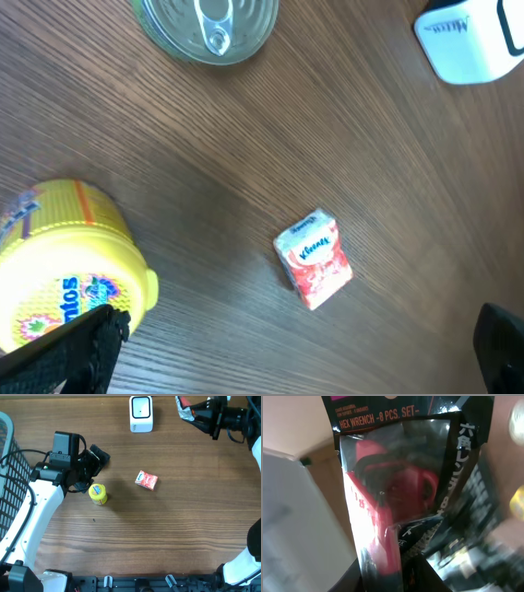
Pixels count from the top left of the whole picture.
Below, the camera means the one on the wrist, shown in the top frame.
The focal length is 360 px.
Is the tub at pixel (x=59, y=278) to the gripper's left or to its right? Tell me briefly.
Going by the photo, left.

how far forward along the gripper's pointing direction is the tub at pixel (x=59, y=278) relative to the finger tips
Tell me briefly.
Estimated 3 cm.

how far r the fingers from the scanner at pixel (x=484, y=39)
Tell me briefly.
My estimate: 29 cm.

